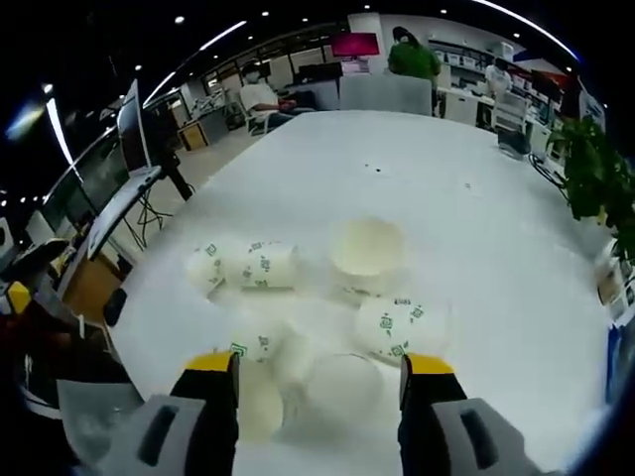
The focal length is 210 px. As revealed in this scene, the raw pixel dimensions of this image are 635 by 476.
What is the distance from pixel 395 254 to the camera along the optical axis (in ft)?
0.597

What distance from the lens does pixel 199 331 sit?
9.94 inches

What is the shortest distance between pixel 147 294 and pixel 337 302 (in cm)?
38.6

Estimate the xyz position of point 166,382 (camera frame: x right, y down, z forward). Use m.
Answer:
(-0.226, 0.191, 0.203)

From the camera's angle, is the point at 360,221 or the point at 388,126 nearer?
the point at 360,221

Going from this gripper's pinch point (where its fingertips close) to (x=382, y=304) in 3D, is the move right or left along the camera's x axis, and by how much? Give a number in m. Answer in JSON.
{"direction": "right", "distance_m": 0.047}

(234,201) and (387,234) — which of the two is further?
(234,201)

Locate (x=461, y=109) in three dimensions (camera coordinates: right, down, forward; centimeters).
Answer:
(164.6, -166.0, 152.2)

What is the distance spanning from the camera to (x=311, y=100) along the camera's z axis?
3.231 m

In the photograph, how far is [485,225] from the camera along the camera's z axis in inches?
10.79

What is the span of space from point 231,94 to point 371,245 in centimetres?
546.2

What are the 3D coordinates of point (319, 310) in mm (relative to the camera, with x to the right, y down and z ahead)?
(2, 69, 246)

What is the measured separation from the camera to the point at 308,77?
3.052 meters

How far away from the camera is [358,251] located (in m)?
0.192

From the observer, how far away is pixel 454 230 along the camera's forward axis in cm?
28.1

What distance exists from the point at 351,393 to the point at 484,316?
19.9 cm

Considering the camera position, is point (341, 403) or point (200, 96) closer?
point (341, 403)

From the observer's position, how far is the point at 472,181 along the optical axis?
1.153ft

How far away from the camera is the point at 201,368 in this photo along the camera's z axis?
7.8cm

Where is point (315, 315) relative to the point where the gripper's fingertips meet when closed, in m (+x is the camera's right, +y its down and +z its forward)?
(-0.015, 0.019, 0.116)

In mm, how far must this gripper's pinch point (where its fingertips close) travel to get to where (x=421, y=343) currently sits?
79

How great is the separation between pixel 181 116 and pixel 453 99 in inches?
220.70

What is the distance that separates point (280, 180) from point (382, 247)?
1.160 feet

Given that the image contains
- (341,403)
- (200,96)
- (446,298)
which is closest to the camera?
(341,403)

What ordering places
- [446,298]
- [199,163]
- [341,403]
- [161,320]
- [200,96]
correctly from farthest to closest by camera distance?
[200,96]
[199,163]
[161,320]
[446,298]
[341,403]

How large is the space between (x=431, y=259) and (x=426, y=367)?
21.1 centimetres

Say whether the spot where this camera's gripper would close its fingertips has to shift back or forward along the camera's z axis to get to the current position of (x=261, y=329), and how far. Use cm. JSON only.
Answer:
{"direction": "forward", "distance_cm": 5.7}
